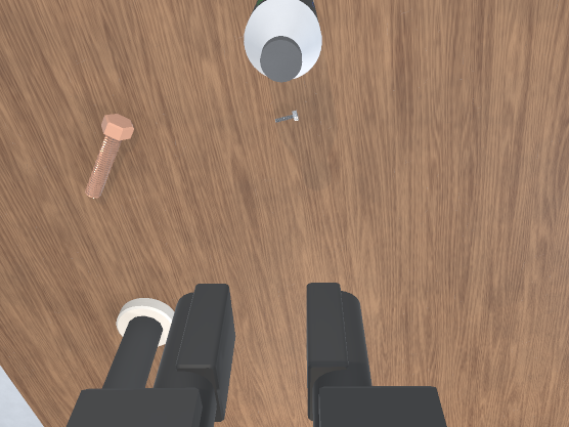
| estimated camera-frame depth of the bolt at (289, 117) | 550 millimeters. |
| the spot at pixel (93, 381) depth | 835 millimeters. |
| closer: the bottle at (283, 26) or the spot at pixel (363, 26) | The bottle at (283, 26). |
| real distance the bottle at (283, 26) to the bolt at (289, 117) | 210 millimeters. |
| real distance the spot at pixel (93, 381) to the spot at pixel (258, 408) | 294 millimeters. |
